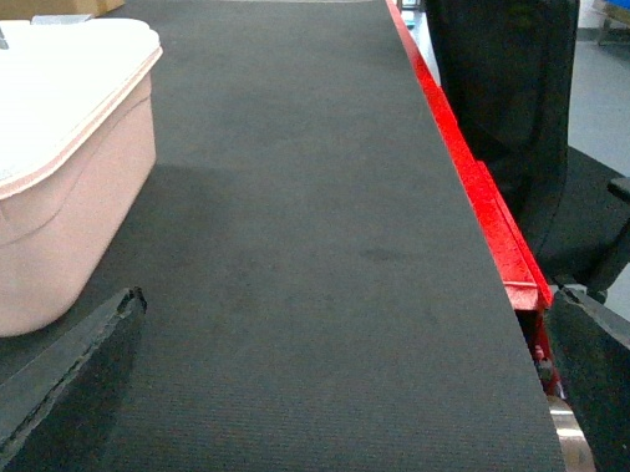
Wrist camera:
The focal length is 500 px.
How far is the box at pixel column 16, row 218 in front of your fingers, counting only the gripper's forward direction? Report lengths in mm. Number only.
170

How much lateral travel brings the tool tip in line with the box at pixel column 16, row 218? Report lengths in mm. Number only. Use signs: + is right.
-179

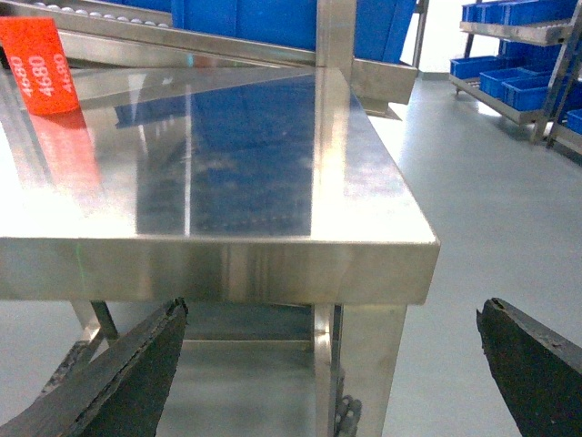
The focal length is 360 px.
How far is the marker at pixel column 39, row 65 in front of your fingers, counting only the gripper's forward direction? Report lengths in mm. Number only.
294

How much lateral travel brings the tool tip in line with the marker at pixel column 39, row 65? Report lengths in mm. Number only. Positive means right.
-257

